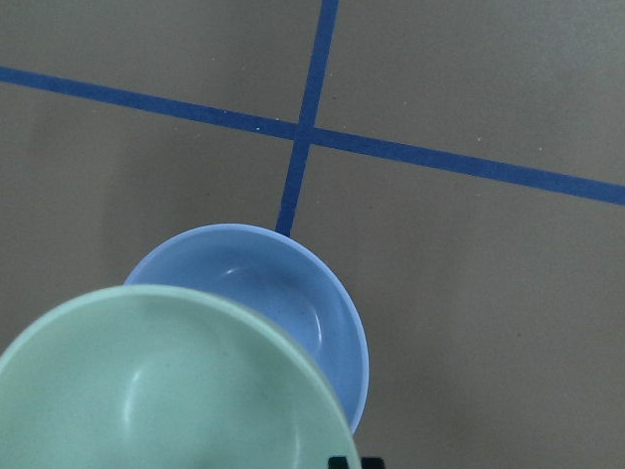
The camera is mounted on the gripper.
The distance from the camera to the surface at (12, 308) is 12.2 inches.
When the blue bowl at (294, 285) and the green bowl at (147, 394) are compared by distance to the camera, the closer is the green bowl.
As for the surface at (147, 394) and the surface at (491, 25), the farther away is the surface at (491, 25).
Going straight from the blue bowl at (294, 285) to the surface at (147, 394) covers 3.9 inches.
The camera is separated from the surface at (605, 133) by 9.5 inches.
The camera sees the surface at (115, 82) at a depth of 11.5 inches.
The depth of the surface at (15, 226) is 12.2 inches.
